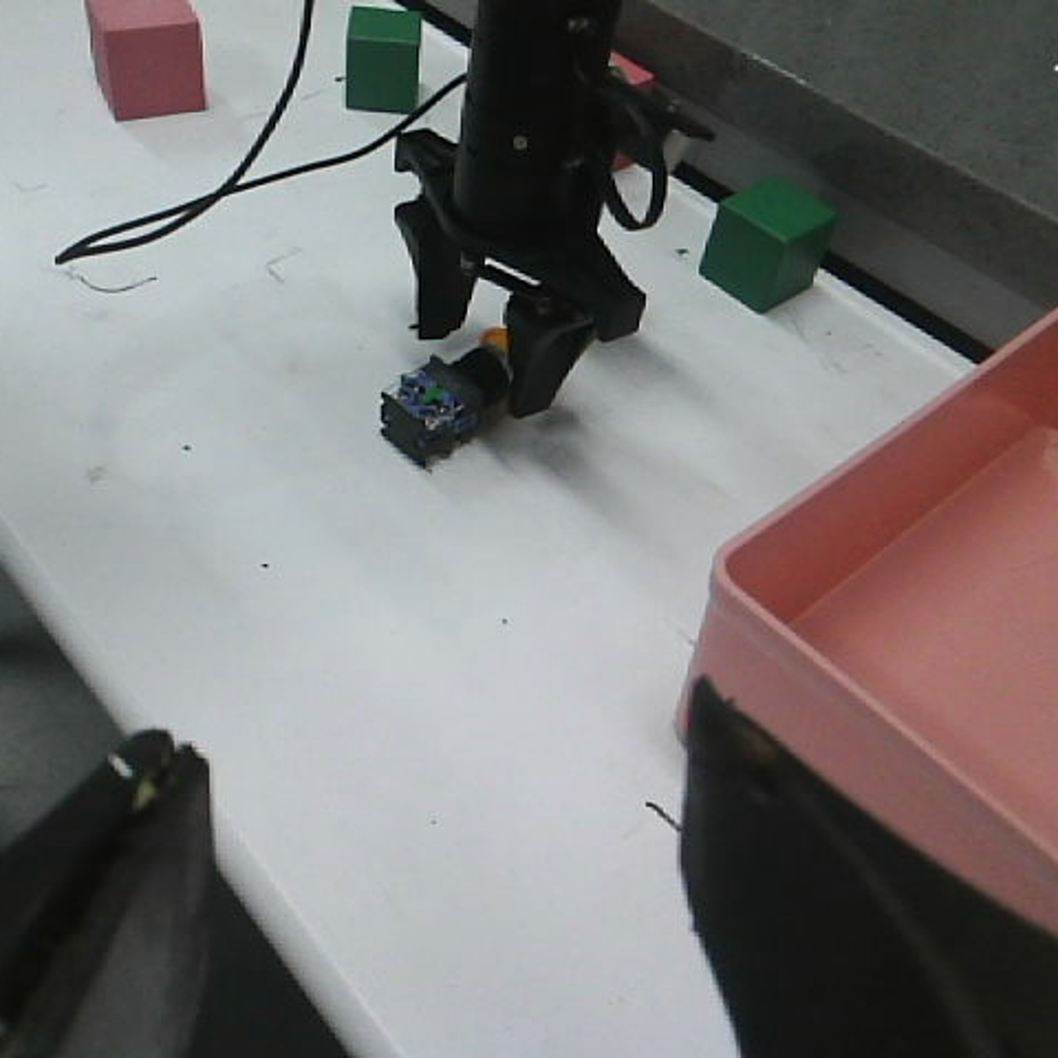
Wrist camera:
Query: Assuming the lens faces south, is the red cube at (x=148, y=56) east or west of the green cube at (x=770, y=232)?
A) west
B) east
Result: B) east
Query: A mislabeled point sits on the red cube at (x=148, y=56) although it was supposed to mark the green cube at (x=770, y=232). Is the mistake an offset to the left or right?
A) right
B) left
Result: B) left
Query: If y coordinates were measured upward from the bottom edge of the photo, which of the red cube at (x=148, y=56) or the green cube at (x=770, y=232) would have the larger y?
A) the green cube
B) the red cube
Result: B) the red cube
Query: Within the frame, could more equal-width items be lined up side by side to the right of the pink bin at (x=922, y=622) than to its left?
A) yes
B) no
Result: B) no
